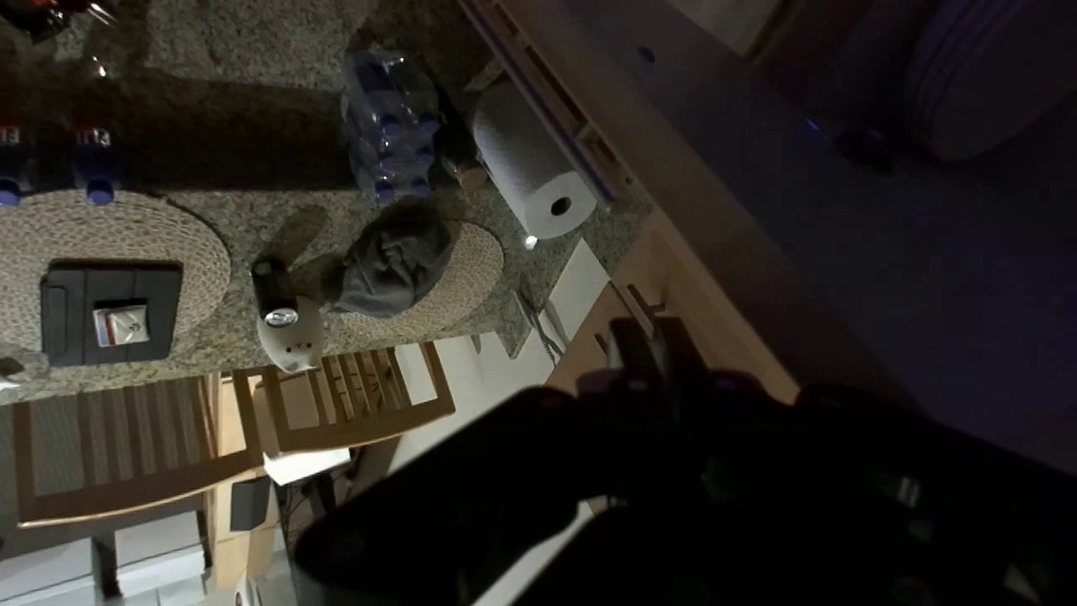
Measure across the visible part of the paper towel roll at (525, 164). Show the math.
Real size: about 30.5 cm
Edge pixels: (478, 98), (572, 230)
Apparent size = sqrt((572 - 478)^2 + (230 - 98)^2) = 162 px
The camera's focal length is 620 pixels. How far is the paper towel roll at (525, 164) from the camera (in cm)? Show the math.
Distance = focal length * real size / apparent size = 620 * 30.5 / 162 = 116.7 cm
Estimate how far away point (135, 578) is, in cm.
307.3
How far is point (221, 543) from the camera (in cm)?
281.2
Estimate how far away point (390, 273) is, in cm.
116.7
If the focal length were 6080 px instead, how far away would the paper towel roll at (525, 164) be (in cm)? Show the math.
Distance = focal length * real size / apparent size = 6080 * 30.5 / 162 = 1144.7 cm
